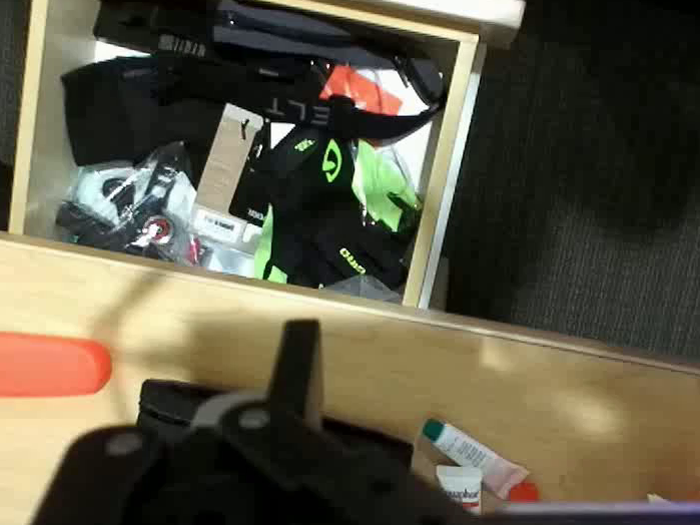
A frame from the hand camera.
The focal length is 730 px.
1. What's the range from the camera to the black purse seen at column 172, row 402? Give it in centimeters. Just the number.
44.2
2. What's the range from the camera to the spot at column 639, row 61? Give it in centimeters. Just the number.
114.1
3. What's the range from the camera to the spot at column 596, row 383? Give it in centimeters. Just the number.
42.7
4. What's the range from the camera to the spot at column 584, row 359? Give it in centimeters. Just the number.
42.5
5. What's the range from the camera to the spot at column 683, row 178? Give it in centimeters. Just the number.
116.6
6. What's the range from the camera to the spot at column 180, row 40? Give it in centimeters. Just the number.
62.4
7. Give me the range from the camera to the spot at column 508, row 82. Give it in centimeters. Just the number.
117.7
